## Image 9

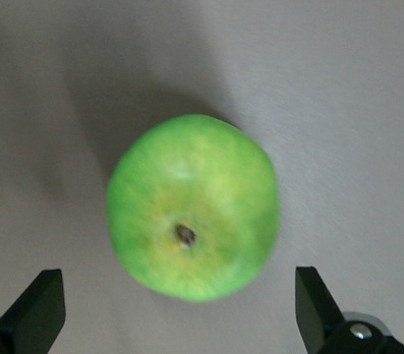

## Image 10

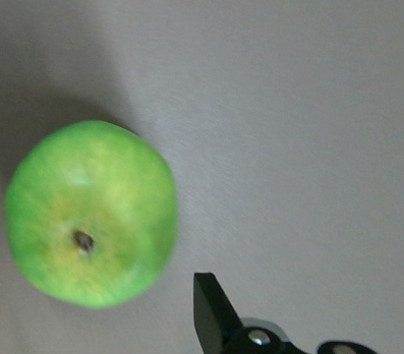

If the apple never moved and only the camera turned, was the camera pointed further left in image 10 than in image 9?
no

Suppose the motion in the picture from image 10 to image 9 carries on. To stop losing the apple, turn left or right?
right

